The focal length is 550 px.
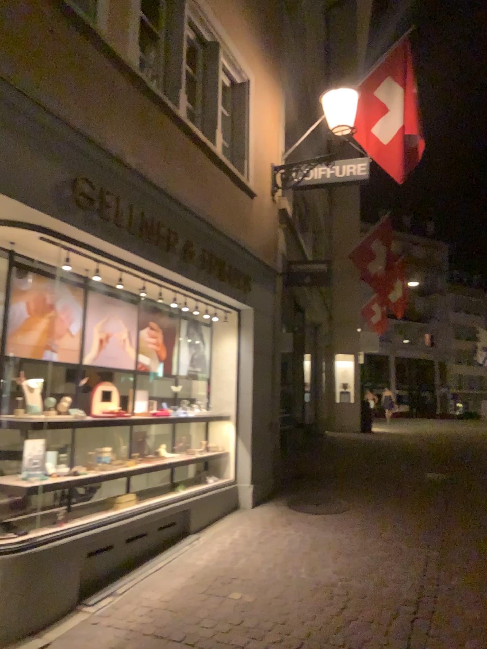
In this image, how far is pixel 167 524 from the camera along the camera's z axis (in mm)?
4809

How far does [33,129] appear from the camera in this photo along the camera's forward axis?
320cm

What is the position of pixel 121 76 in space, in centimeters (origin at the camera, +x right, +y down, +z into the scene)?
(-91, -182, 412)

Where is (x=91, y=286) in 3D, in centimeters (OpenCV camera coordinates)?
(-127, -26, 460)

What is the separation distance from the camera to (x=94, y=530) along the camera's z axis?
150 inches

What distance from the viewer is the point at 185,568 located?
422 cm

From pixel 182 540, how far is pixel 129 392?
141 centimetres

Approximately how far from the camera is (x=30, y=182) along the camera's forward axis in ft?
10.4

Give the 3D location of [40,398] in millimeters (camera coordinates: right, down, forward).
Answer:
(-1421, 567, 3840)

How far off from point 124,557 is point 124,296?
86.5 inches

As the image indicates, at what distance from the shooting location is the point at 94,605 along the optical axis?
11.7 feet

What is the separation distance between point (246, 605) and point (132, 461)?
5.50 ft

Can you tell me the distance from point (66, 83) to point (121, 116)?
2.10ft

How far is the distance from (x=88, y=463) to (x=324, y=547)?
2107 millimetres

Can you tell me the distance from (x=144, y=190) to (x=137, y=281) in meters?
0.77

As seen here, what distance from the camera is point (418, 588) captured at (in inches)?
152

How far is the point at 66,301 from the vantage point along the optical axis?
4.24 m

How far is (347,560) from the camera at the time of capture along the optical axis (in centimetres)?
438
